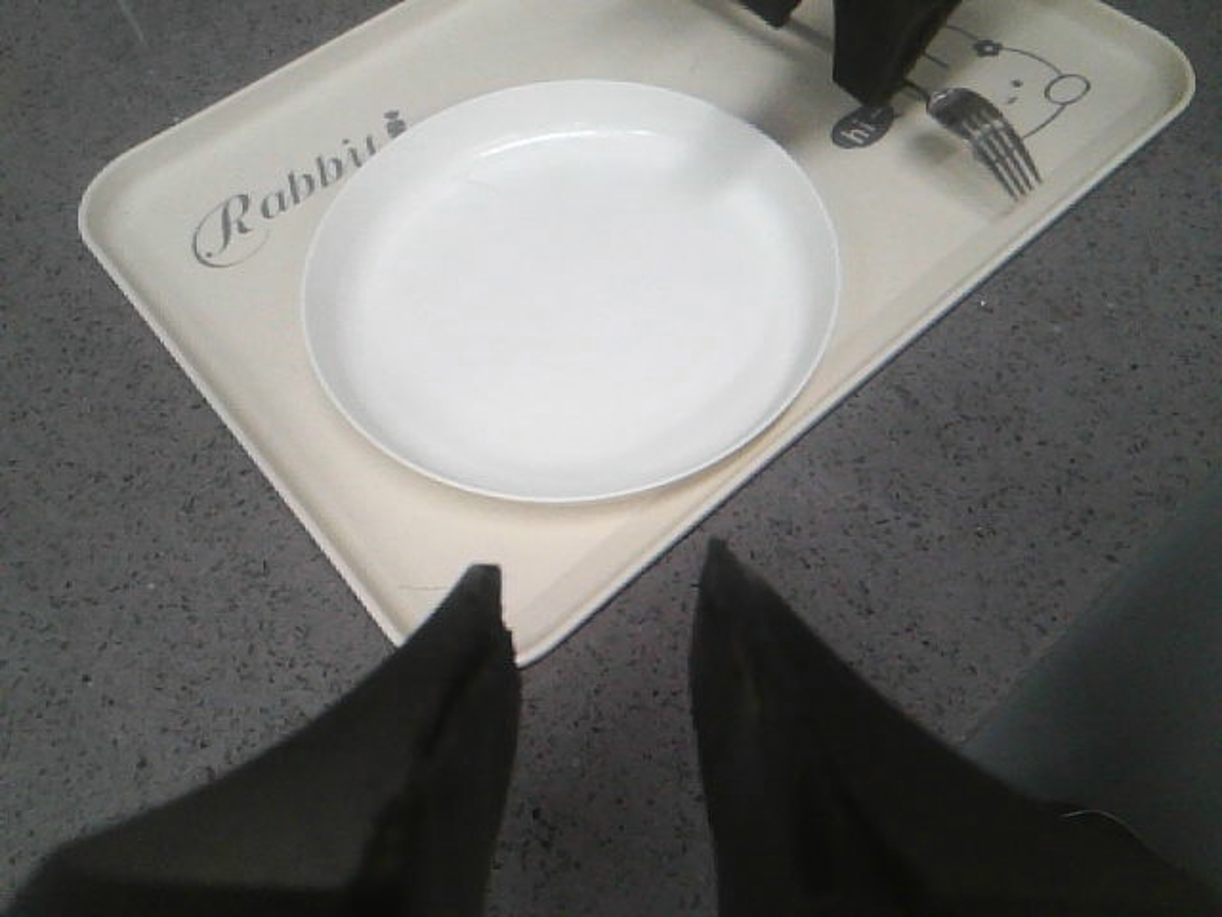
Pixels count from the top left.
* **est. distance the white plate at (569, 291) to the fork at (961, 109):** 16.4 cm.
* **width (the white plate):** 18.2 cm.
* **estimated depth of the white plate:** 33.9 cm.
